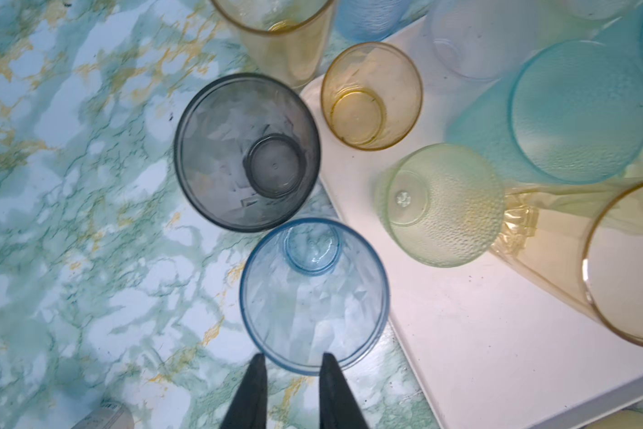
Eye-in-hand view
If the items were listed from top to bottom as they appear in the image, would the pale blue tumbler near 558,125 come after the tall amber faceted tumbler near 610,243?

No

For the pale blue tumbler near 558,125 to be kept by the crop, which half of the frame should be trimmed off, left or right?

Left

